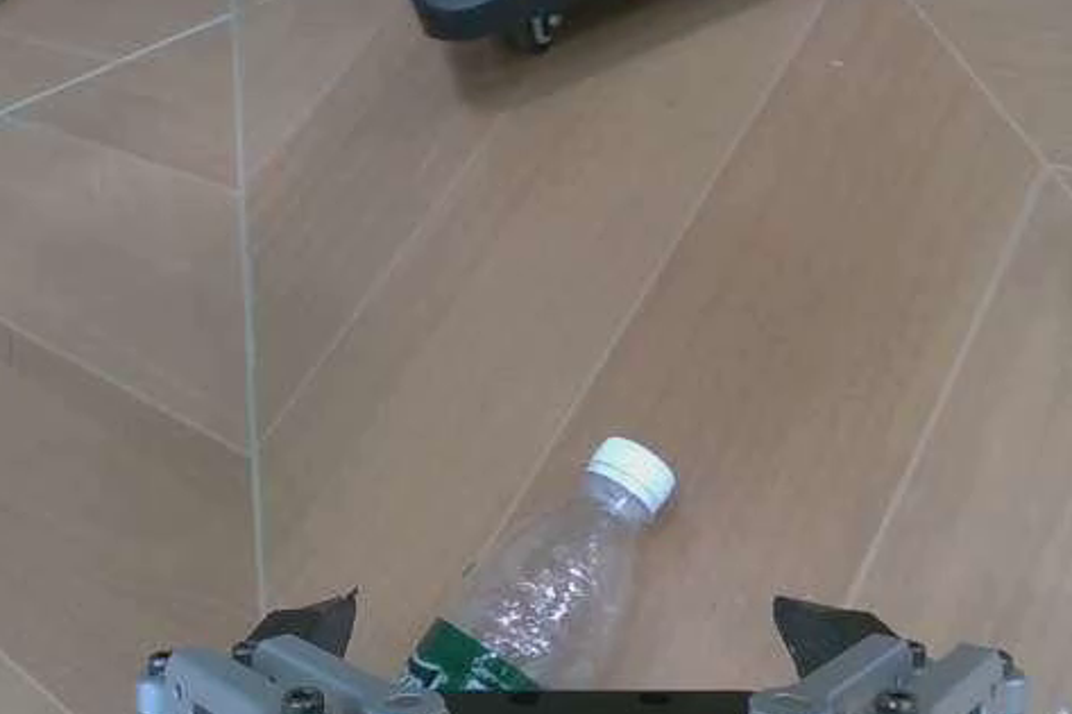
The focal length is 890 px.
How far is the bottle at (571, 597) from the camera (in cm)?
33.1
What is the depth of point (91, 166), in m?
0.615
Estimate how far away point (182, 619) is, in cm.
40.8
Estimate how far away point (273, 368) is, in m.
0.470
